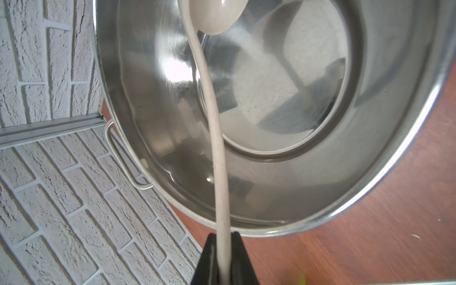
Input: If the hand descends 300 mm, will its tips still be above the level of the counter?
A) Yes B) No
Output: B
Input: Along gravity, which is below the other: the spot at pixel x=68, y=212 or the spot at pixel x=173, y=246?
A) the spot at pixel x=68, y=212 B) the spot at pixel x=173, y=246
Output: B
